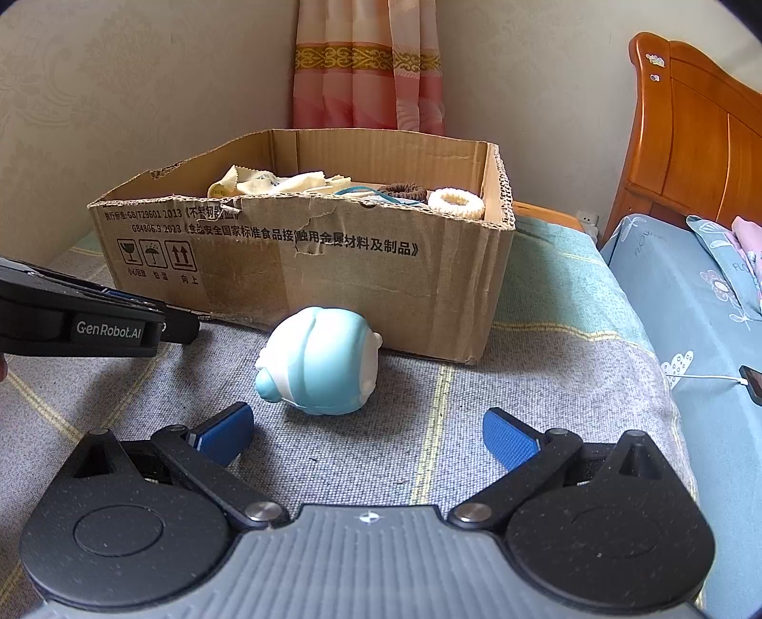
Does the blue plush toy span more than 2 centimeters in width? True or false?
=> True
Relative to the box at (305, 257), how far left/right, up/down and forward/back is the blue plush toy at (322, 360), using the camera's directions? I need it in cm.
=> Right 1.1 centimeters; down 4.4 centimeters; back 2.6 centimeters
